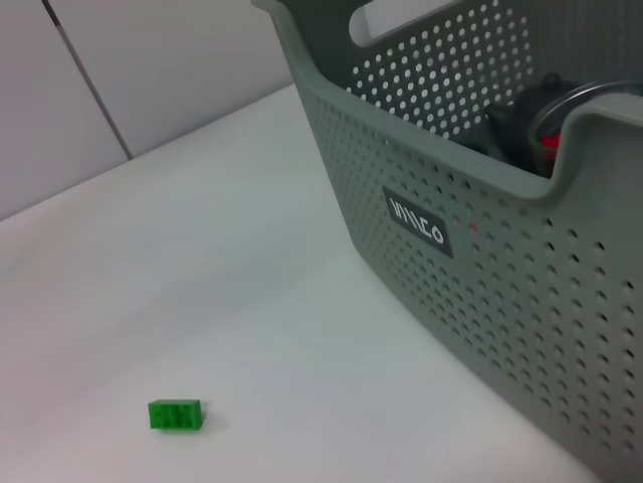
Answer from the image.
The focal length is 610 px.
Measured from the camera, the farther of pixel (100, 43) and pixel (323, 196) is pixel (100, 43).
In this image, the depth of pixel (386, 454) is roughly 319 mm.
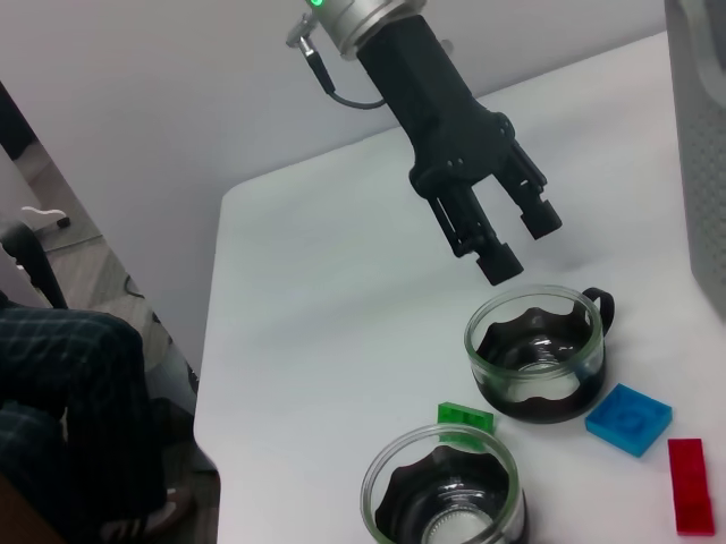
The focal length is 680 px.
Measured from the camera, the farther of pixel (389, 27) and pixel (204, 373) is pixel (204, 373).
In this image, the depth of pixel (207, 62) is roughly 708 mm.
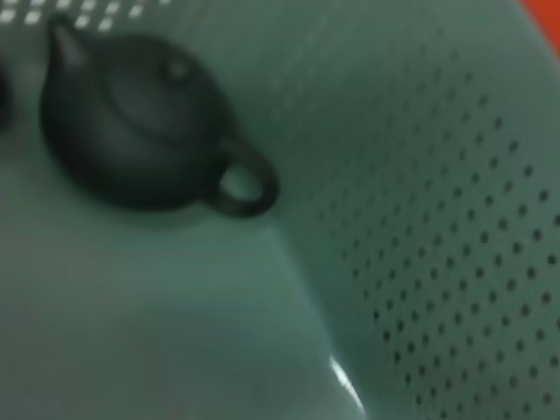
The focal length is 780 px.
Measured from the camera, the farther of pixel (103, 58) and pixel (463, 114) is pixel (103, 58).
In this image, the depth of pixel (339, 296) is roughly 355 mm.
